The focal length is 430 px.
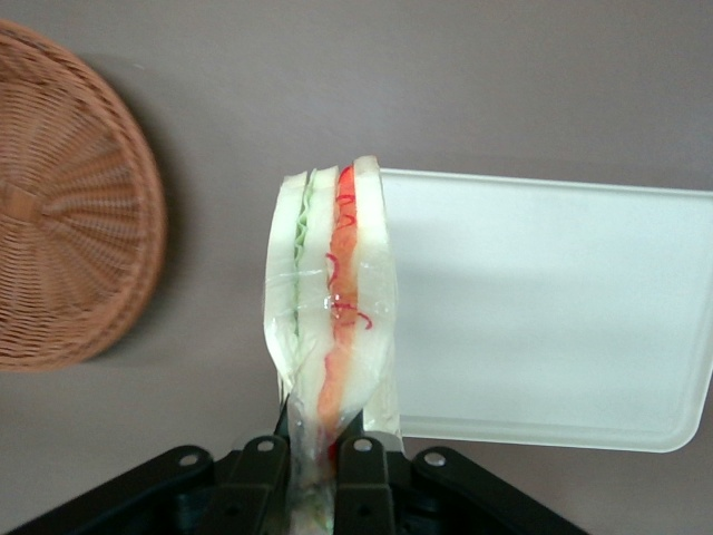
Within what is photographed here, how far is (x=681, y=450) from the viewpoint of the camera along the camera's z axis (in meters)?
0.451

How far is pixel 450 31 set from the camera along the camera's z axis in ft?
1.228

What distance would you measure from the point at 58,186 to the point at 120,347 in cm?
16.4

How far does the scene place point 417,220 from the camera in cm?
40.6

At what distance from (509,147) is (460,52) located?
9.4 cm

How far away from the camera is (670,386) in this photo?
43.6 cm

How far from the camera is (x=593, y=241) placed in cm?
40.7

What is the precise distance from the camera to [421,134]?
15.44 inches

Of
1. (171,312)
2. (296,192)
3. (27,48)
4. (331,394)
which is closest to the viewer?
(331,394)

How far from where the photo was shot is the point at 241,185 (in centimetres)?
40.3

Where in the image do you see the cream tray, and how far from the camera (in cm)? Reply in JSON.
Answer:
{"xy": [546, 313], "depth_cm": 42.2}

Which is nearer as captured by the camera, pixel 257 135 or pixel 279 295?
pixel 279 295

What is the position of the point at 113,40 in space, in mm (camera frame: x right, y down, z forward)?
(-217, -205, 379)

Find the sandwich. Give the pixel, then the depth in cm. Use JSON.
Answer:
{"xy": [334, 301], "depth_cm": 14.7}

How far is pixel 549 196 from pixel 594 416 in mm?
233

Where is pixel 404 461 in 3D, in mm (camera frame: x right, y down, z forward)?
(12, 51, 116)

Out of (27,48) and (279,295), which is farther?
(27,48)

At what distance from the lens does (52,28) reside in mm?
377

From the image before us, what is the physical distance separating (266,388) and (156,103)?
292 millimetres

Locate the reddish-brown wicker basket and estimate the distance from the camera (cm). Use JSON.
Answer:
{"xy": [67, 213], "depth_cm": 39.6}
